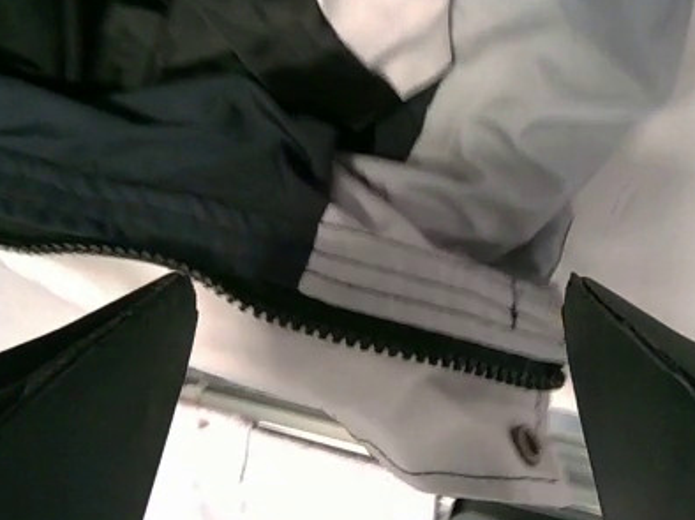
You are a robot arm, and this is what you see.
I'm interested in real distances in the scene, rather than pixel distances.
The direct distance between point (383,59) and point (621,341) works out to 11.7 cm.
From the lens, the zipper near (373,328) is about 17.8 cm away.
The camera sees point (621,341) at a depth of 10.9 cm.
The segment joining point (523,319) and the zipper near (373,328) has a length of 4.3 cm.
The straight-line distance between point (14,430) and point (477,13) is 14.8 cm.
The range from the camera to point (14,430) is 8.7 cm.
